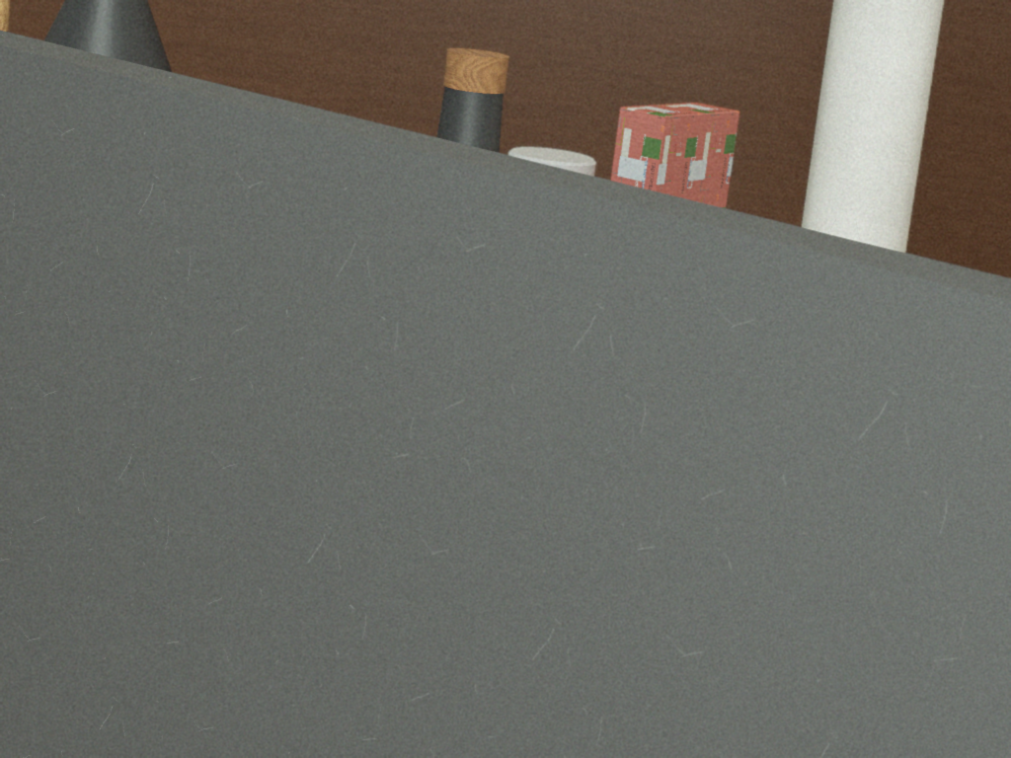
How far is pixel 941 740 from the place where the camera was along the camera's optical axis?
0.40 meters

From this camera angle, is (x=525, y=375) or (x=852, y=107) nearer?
(x=525, y=375)

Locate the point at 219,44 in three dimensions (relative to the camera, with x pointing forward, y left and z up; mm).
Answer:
(4106, 554, 648)

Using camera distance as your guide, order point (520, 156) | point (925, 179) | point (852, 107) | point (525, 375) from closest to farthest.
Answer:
point (525, 375), point (852, 107), point (520, 156), point (925, 179)

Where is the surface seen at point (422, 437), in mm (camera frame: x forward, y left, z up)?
(472, 19, -13)

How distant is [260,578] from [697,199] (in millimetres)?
966

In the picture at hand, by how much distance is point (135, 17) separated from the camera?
1098 mm

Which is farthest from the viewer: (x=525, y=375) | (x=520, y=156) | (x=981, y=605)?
(x=520, y=156)

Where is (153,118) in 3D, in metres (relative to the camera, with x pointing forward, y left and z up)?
(0.517, 0.086, 0.064)

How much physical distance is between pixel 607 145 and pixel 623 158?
2721 mm

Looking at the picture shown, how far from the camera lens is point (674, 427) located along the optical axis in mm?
427

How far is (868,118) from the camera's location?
35.76 inches

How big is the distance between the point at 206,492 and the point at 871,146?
1.543ft

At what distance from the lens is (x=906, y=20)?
0.90m

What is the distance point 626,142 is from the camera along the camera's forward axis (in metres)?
1.41

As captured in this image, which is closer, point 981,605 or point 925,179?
point 981,605

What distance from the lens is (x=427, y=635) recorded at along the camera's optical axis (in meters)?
0.48

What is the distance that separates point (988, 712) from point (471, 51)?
67.4 centimetres

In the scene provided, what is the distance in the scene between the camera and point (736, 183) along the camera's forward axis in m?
4.11

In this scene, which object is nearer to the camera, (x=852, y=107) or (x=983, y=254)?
(x=852, y=107)

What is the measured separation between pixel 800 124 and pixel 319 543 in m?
3.67

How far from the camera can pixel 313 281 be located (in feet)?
1.60

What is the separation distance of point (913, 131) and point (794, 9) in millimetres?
3188
